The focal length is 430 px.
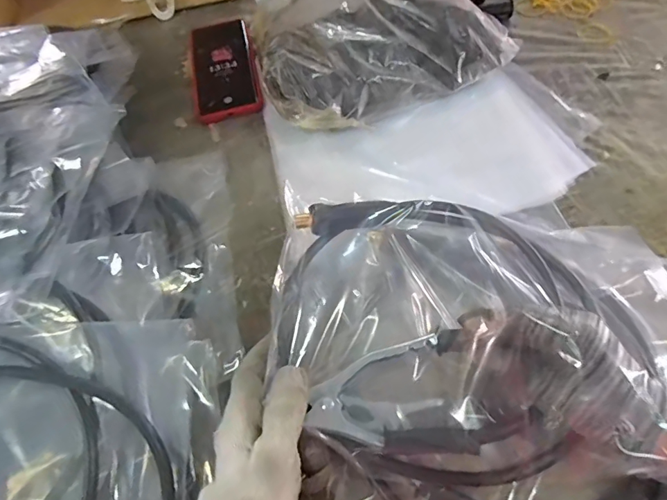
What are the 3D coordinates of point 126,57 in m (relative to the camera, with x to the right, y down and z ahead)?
(-0.267, -0.248, 0.558)

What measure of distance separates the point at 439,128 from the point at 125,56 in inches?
16.14

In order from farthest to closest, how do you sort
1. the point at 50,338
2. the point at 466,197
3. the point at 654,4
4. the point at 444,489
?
the point at 654,4 → the point at 466,197 → the point at 50,338 → the point at 444,489

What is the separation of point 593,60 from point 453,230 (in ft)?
1.035

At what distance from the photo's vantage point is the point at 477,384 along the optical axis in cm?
30.0

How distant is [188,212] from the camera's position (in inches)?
17.39

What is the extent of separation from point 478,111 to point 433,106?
2.01 inches

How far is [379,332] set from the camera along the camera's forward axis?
1.133 ft

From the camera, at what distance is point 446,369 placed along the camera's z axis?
32.5 centimetres

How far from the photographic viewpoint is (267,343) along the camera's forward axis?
329mm

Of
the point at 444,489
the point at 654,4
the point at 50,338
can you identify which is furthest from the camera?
the point at 654,4

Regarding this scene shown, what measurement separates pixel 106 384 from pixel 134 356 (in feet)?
0.085

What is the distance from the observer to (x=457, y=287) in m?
0.352

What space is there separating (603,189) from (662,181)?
0.191 ft

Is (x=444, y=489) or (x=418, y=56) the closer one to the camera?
(x=444, y=489)

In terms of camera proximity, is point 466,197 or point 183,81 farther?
point 183,81

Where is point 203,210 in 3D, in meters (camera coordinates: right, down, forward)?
(-0.132, -0.040, 0.444)

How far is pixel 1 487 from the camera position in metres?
0.306

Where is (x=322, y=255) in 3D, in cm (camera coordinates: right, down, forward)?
(-0.9, 0.5, 37.7)

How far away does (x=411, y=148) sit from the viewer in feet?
1.522

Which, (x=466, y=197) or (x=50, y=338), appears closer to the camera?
(x=50, y=338)

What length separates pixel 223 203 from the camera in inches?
17.70

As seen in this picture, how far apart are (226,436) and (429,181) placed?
293 millimetres
